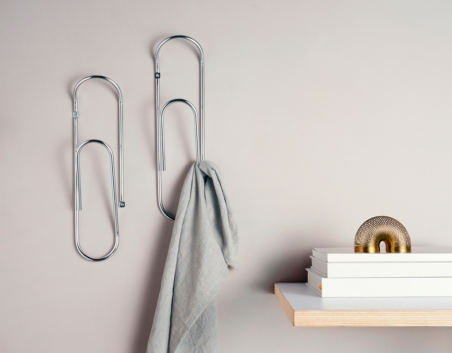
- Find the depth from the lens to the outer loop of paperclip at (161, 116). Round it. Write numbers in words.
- thirty-four inches
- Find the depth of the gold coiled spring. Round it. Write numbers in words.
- thirty inches
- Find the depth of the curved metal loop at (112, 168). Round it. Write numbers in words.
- thirty-four inches
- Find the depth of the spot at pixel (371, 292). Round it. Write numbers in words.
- twenty-nine inches
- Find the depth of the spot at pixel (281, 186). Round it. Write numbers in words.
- thirty-five inches
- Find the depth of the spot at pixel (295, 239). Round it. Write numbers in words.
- thirty-five inches
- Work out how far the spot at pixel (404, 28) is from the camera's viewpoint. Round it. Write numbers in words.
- thirty-five inches
